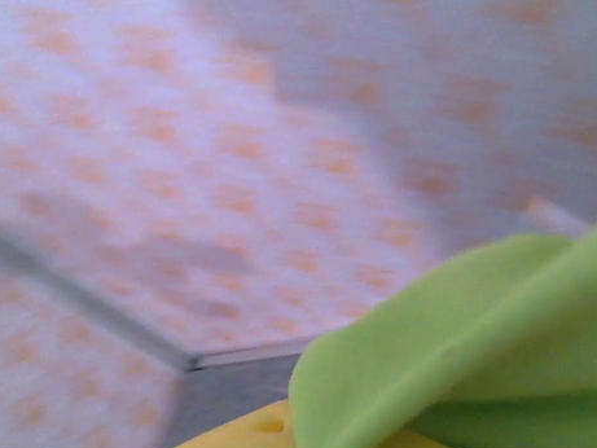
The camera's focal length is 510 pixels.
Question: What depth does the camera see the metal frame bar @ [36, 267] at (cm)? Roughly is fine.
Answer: 82

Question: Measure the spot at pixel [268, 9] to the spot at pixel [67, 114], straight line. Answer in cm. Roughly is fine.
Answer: 27

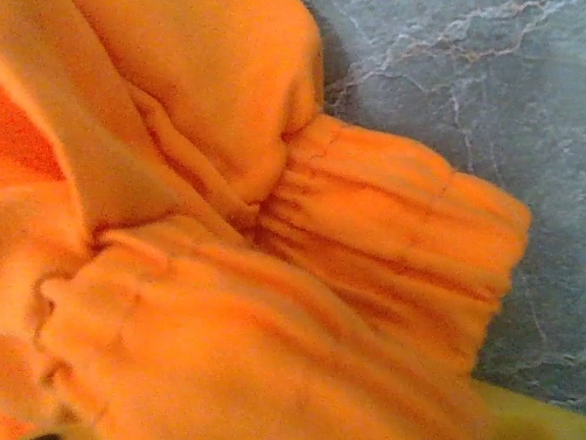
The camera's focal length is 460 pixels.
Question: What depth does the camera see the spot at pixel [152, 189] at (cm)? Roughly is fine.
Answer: 7

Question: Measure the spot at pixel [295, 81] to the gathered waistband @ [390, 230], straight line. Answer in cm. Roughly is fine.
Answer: 3

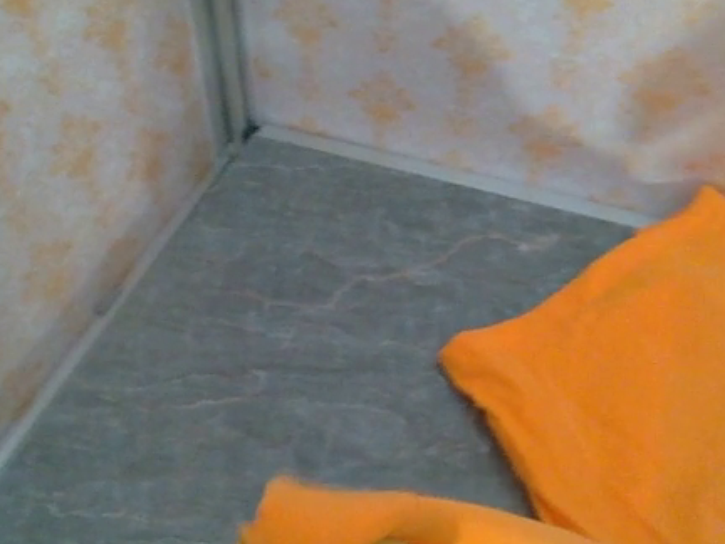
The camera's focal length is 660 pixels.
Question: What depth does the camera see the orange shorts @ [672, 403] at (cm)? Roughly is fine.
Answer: 44

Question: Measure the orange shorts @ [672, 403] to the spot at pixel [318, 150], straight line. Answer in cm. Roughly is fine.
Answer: 35

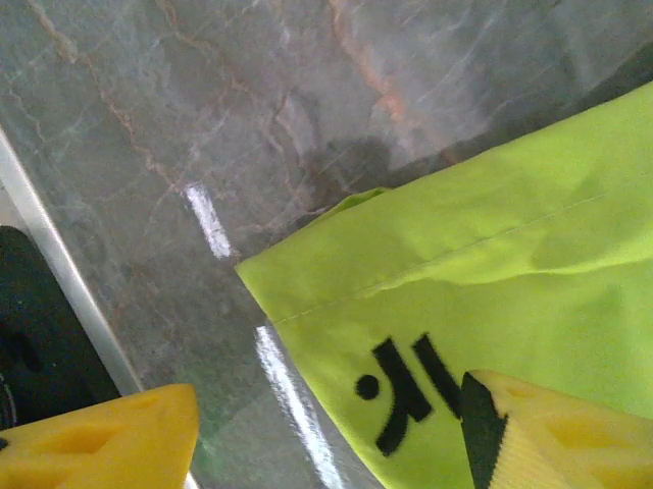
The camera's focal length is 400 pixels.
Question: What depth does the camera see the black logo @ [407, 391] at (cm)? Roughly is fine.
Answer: 11

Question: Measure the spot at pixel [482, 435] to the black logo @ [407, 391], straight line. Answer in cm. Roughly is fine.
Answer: 3

